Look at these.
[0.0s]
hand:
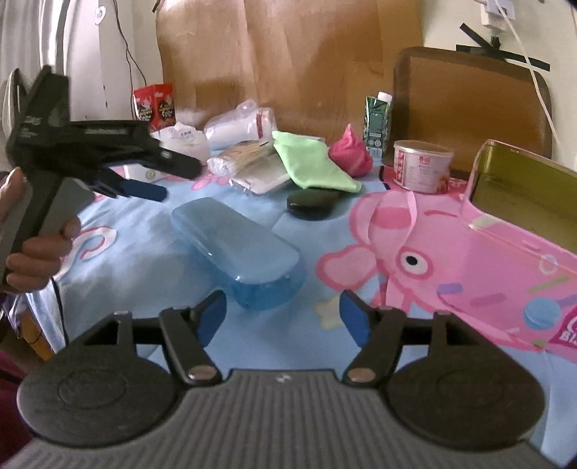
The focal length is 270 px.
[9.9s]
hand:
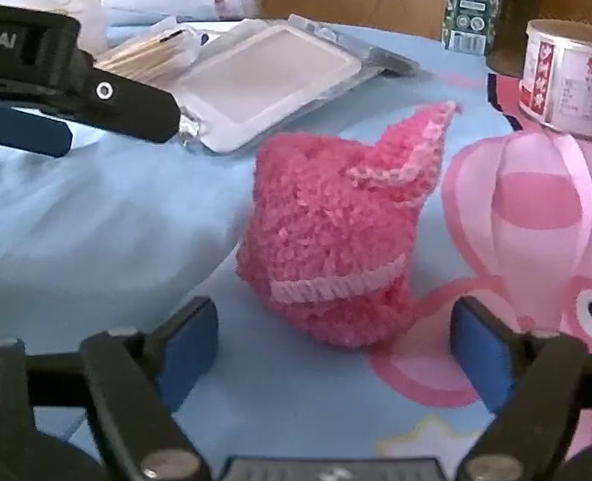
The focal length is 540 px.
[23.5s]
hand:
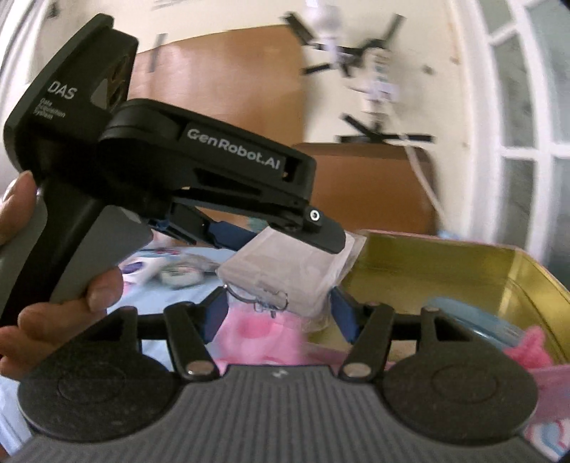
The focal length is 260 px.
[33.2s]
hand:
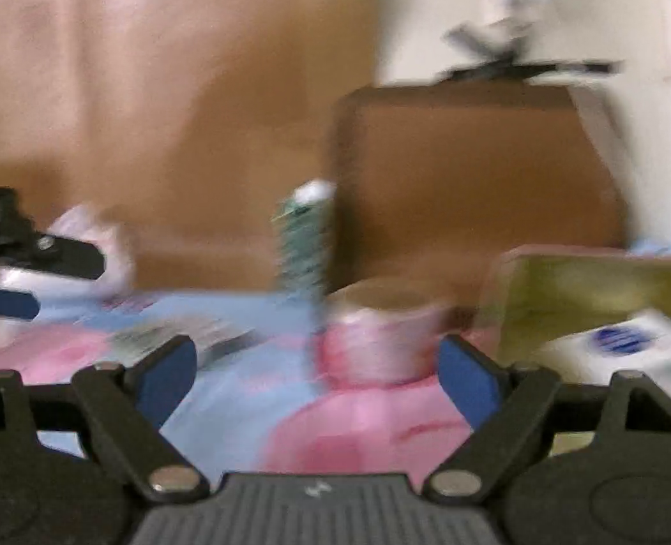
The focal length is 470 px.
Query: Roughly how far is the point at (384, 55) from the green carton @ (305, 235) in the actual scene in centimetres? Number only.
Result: 22.6
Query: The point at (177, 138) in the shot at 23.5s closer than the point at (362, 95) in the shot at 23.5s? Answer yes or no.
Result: yes
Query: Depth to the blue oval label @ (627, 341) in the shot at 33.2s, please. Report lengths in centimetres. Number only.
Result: 30.9
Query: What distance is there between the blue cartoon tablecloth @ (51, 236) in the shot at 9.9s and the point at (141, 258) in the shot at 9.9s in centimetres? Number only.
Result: 4.3
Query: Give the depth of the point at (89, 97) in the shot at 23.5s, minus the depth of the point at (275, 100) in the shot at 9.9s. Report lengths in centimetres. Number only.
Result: -18.3
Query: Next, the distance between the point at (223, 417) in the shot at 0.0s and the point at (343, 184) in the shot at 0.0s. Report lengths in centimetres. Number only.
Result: 29.6
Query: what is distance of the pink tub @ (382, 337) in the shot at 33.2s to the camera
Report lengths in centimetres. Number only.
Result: 32.2
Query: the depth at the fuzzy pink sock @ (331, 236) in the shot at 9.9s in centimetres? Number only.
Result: 12.3
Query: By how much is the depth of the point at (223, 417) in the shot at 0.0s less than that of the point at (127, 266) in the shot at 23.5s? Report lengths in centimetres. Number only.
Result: 36.0
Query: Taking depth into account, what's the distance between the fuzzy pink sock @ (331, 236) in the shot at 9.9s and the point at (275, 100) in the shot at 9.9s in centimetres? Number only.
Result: 15.8
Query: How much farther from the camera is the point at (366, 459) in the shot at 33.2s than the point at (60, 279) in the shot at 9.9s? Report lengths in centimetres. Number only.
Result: 6.7
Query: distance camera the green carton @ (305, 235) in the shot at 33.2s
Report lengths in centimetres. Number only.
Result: 50.1
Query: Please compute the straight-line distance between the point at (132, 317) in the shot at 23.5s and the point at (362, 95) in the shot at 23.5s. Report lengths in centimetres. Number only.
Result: 59.3
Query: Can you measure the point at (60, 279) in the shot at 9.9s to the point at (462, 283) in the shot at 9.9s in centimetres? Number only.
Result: 13.5
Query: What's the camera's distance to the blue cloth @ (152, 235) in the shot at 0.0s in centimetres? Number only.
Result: 26.9
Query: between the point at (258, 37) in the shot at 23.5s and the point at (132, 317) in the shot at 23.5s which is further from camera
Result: point at (258, 37) in the shot at 23.5s
